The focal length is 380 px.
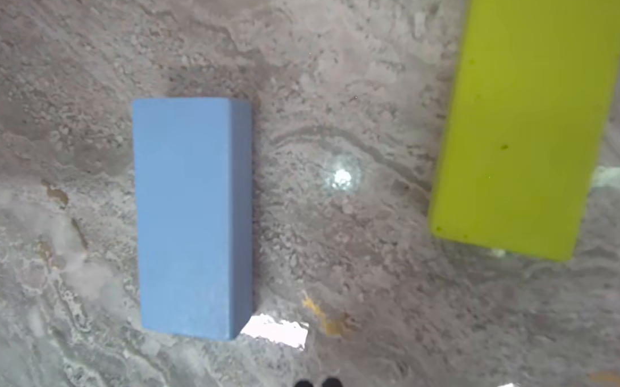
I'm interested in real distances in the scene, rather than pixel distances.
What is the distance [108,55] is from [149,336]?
85mm

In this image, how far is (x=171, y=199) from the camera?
0.336ft

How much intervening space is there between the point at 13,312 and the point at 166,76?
101 mm

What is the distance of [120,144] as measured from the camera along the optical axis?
0.12 m

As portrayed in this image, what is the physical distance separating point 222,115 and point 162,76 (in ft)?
0.11

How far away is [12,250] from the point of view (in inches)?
5.36

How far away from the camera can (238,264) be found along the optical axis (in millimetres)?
104

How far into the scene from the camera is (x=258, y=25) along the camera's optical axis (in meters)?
0.10

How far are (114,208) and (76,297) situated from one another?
0.03 m

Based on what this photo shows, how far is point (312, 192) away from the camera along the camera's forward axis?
0.11 meters

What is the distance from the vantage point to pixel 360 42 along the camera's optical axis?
0.10 meters

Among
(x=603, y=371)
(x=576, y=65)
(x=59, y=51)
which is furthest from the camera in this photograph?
(x=59, y=51)

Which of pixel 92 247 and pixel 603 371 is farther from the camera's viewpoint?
pixel 92 247

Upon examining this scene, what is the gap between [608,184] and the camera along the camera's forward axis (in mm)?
91

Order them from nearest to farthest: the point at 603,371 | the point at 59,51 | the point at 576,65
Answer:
the point at 576,65 < the point at 603,371 < the point at 59,51

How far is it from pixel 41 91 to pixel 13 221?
0.145ft

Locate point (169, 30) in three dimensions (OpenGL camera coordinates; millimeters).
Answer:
(-41, 44, -111)

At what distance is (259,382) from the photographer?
12.0cm

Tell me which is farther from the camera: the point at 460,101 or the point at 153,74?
the point at 153,74

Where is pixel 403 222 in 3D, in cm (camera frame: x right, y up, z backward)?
(2.5, -0.7, -10.3)

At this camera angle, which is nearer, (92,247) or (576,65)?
(576,65)

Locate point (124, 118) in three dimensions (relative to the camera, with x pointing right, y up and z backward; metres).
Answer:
(-0.057, 0.022, -0.119)
